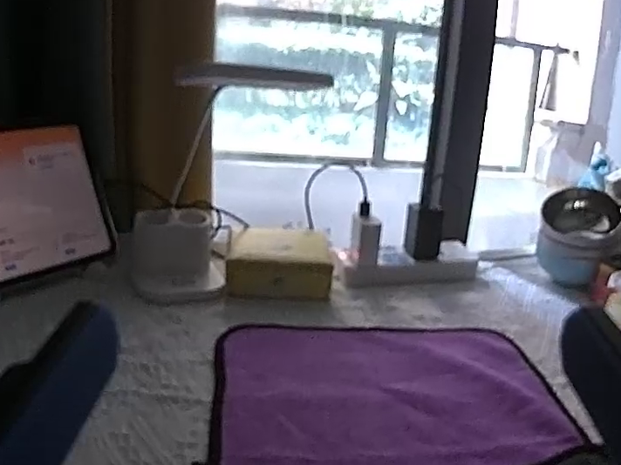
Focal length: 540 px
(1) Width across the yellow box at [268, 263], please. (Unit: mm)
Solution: 117 mm.
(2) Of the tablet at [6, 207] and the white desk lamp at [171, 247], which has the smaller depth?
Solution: The tablet.
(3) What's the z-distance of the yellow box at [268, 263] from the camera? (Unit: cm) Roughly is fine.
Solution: 58 cm.
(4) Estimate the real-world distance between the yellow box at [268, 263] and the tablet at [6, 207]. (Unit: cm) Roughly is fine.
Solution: 30 cm.
